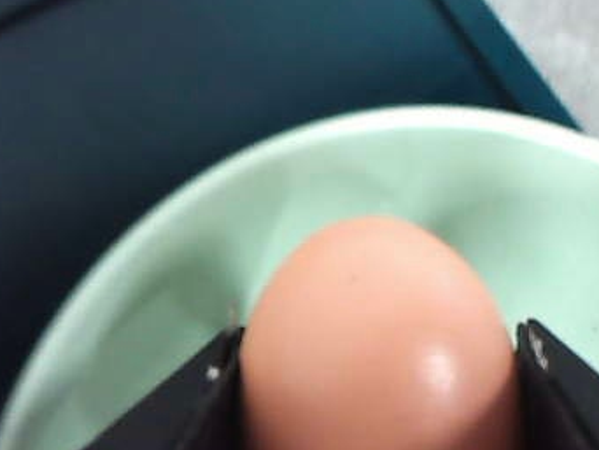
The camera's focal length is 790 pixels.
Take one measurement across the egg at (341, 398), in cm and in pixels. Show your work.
Real size: about 3.8 cm
Opposite edges: (242, 398), (519, 398)
Apparent size = 519 - 242 = 277 px
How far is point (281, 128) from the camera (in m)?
0.193
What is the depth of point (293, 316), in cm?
10.8
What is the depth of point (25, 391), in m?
0.118
